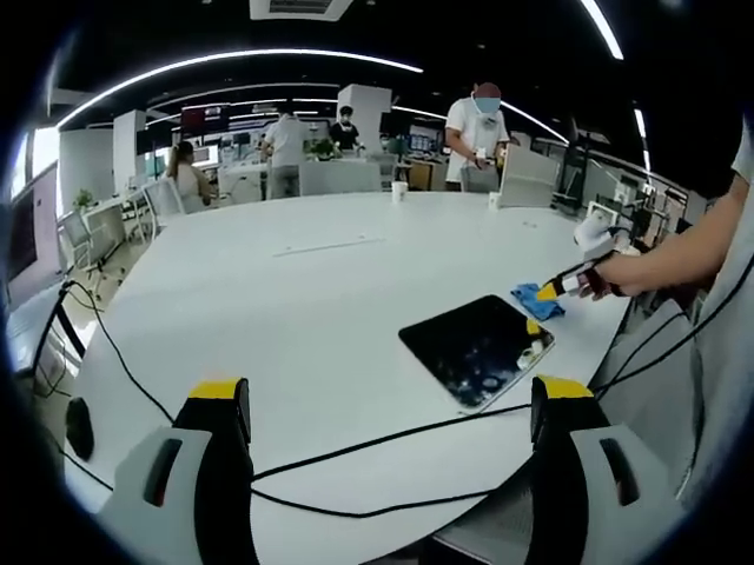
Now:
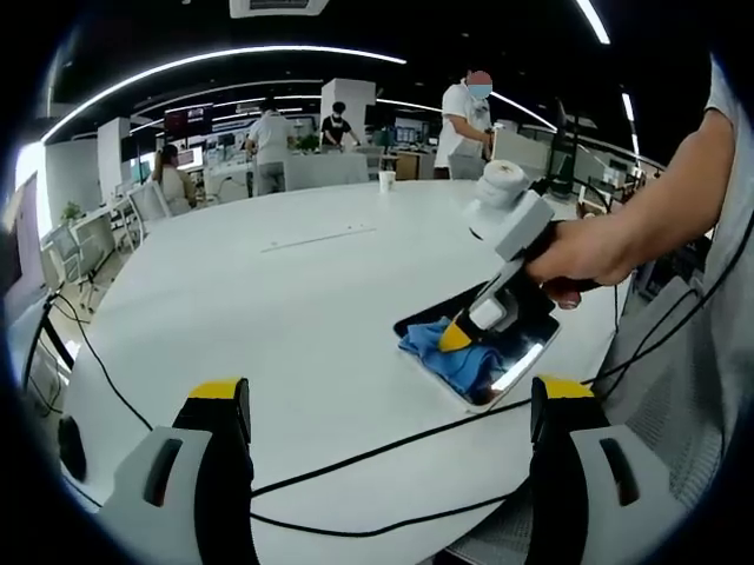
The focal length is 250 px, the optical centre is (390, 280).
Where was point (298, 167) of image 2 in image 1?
[313, 173]
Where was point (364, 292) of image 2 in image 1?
[374, 299]
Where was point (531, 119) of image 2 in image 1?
[545, 132]
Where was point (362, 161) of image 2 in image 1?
[375, 170]
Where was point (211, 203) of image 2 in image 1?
[224, 201]
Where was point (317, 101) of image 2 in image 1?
[333, 106]
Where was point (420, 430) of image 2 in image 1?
[416, 425]
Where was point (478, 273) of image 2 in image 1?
[483, 287]
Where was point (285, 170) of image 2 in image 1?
[300, 174]
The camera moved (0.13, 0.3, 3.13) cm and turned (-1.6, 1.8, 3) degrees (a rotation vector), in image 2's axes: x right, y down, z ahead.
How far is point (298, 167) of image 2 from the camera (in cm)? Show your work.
Match in image 1: (313, 173)
Lens distortion: too large to triangulate
Depth by eye ≈ 105.7 cm
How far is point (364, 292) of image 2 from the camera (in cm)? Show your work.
Match in image 1: (374, 299)
Lens distortion: small
Without the rotation = (374, 299) rotated by (1.6, -1.8, -3) degrees = (367, 293)
Disparity in x = 367 − 364 = 3 px, too small to triangulate
Depth by eye ≈ 40.5 cm
